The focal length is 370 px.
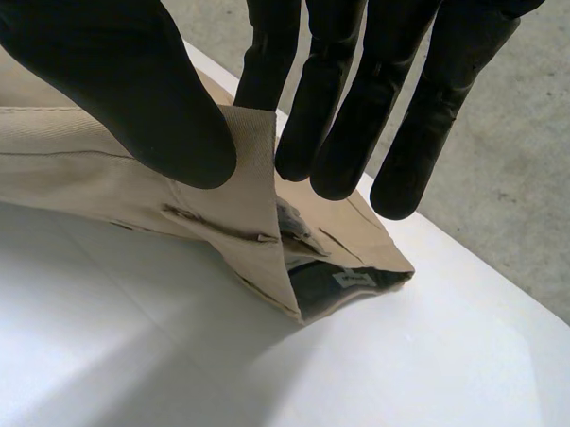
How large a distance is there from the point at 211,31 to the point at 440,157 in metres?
0.52

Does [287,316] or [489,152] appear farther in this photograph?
[489,152]

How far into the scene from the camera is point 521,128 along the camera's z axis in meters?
0.57

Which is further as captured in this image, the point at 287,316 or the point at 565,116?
the point at 565,116

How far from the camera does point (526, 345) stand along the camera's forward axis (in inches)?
18.48

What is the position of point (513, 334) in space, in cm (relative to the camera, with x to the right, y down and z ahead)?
(28.9, 15.4, 47.3)

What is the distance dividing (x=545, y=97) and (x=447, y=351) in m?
0.42

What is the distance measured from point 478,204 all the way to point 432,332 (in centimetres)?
32.5

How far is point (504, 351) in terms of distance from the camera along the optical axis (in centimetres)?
42.7

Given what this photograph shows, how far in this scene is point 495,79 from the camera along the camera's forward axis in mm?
565

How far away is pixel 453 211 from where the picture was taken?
0.65 meters

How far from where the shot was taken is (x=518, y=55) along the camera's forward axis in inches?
21.44

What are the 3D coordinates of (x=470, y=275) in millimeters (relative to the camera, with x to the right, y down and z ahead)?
(276, 92, 556)

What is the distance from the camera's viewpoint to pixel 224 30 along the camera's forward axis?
2.449ft

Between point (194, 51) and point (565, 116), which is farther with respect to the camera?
point (194, 51)

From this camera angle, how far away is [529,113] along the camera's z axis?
558 millimetres

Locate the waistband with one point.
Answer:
(250, 165)

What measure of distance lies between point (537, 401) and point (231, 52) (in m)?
0.74
